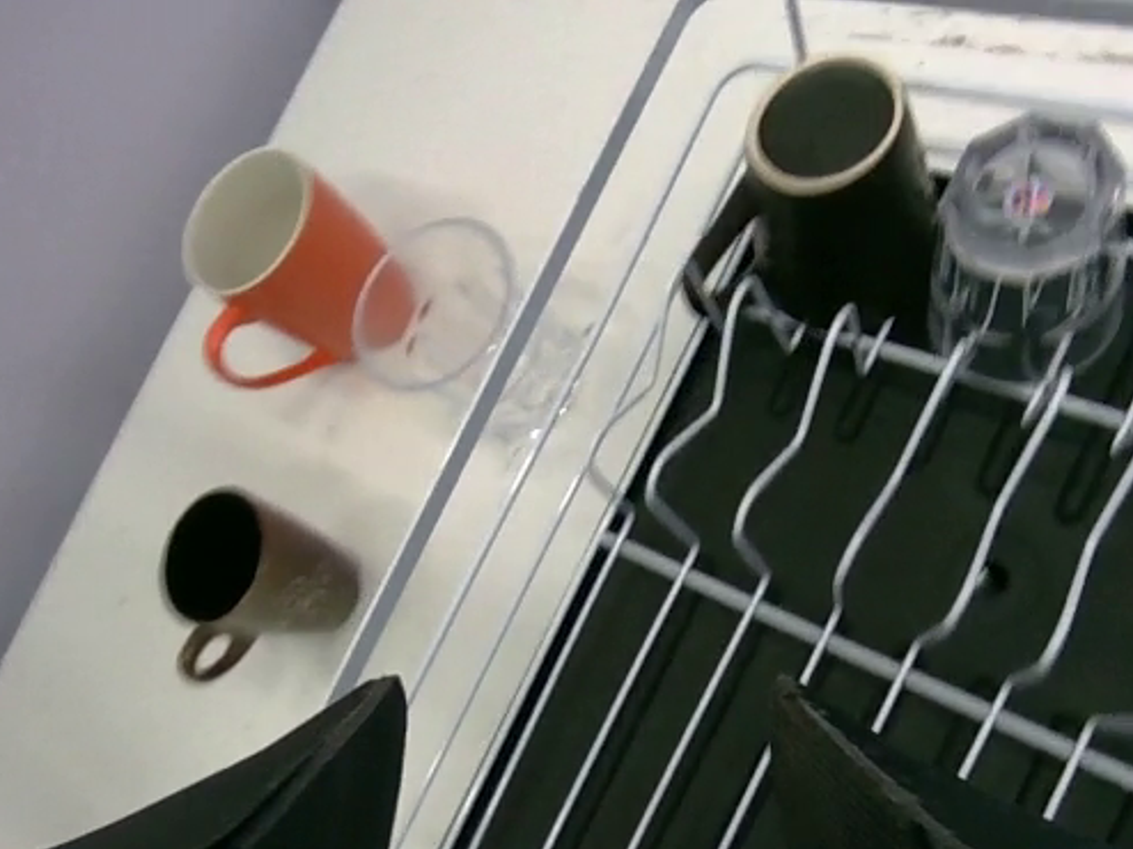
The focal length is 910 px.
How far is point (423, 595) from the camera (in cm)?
47.2
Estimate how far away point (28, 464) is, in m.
0.615
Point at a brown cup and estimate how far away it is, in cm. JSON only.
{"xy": [241, 547], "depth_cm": 45.5}
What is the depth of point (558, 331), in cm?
47.5
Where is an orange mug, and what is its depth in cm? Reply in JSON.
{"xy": [292, 216], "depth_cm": 46.8}
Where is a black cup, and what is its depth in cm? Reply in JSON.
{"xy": [833, 187], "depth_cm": 27.7}
